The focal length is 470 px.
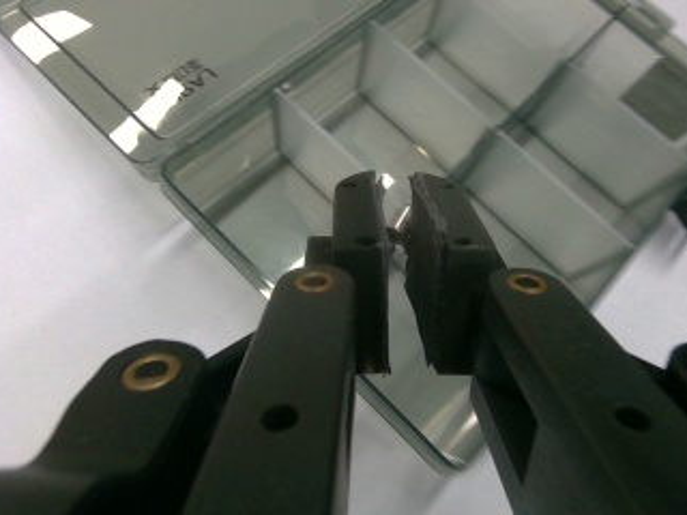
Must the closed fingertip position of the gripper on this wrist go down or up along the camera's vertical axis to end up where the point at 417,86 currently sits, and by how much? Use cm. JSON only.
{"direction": "up", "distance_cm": 6.3}

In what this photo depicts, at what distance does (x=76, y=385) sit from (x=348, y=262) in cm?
12.9

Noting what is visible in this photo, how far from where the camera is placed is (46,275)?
0.176m

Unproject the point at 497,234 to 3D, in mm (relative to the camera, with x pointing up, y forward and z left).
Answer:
(10, 198, -66)

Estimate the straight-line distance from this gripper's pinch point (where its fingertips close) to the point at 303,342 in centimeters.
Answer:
4.7

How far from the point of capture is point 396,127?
209 millimetres

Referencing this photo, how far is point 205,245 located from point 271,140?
0.174ft

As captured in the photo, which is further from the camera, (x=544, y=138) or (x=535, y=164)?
(x=544, y=138)

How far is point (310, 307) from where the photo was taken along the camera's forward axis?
7.4cm

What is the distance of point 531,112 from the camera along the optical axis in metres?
0.206

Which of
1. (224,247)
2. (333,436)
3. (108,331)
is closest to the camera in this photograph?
(333,436)

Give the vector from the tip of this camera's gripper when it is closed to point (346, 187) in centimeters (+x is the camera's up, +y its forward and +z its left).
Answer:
(1.2, 0.4, 0.9)

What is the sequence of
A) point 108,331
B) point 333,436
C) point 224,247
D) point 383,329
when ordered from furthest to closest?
1. point 108,331
2. point 224,247
3. point 383,329
4. point 333,436

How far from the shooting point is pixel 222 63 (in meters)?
0.192

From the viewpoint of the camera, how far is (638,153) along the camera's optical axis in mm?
184

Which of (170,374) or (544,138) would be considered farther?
(544,138)

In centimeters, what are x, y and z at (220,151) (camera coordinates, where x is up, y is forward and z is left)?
(4.4, 19.5, 5.1)

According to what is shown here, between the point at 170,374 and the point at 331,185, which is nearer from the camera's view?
the point at 170,374

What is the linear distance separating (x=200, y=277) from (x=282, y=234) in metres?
0.035

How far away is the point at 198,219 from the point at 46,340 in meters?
0.076

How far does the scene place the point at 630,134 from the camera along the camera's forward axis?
18.2 centimetres

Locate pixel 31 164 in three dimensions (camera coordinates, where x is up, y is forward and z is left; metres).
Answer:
(0.037, 0.190, 0.123)

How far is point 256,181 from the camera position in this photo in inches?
7.67

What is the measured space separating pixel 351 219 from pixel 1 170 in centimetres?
16.5

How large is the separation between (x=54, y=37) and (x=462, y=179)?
0.597ft

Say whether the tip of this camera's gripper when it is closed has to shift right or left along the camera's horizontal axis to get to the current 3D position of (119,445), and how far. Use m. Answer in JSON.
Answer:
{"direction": "left", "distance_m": 0.035}

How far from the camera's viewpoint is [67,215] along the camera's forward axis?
0.606 feet
